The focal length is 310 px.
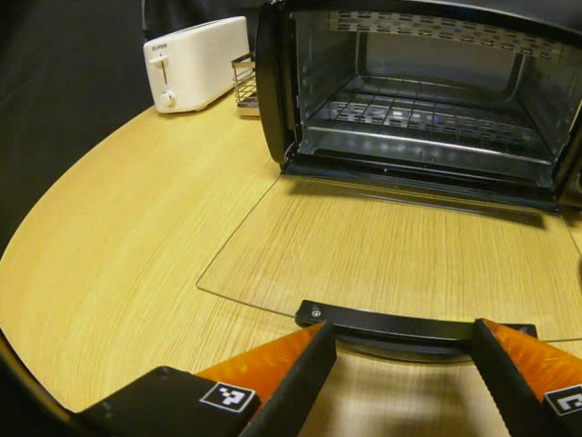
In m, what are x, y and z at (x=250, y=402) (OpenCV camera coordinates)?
(-0.020, 0.063, 0.079)

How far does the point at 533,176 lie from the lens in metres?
0.20

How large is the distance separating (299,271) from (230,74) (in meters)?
0.45

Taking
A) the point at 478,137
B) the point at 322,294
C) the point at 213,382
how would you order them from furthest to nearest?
the point at 478,137
the point at 322,294
the point at 213,382

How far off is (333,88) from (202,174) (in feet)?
0.61

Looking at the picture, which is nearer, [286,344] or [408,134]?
[286,344]

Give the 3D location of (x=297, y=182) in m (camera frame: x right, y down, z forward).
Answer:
(0.006, -0.041, 0.305)

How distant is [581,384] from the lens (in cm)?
4.7

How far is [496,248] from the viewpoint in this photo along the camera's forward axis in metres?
0.20

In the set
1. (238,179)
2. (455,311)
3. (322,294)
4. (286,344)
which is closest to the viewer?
(286,344)

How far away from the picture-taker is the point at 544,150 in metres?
0.19

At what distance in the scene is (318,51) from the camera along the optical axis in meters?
0.25

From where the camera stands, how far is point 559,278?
0.529ft

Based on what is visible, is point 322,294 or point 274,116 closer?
point 322,294

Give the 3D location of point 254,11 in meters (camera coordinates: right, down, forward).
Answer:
(-0.136, -0.489, 0.524)

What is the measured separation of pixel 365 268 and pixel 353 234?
3.7 cm

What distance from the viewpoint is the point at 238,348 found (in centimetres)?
19.0

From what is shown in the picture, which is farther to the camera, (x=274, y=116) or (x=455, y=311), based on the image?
(x=274, y=116)

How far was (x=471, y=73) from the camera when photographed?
0.31m

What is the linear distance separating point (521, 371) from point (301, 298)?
153mm

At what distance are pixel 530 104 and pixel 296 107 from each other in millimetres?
258

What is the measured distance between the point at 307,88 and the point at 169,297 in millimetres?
235

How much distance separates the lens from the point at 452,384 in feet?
0.46
